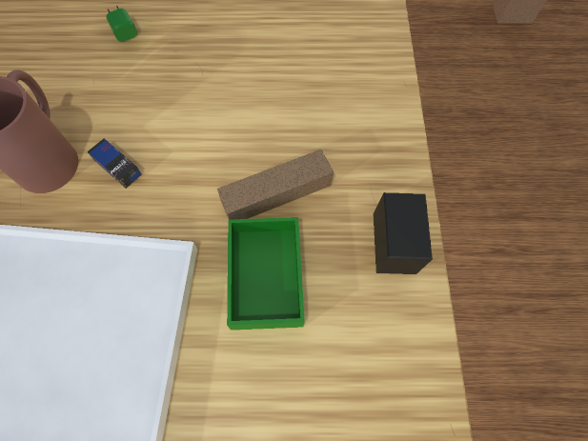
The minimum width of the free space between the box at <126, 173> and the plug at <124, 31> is 164 millimetres.
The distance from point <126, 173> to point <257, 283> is 189 millimetres.
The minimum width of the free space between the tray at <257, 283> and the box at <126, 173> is 127 millimetres.
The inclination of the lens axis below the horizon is 67°.
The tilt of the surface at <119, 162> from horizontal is 0°.
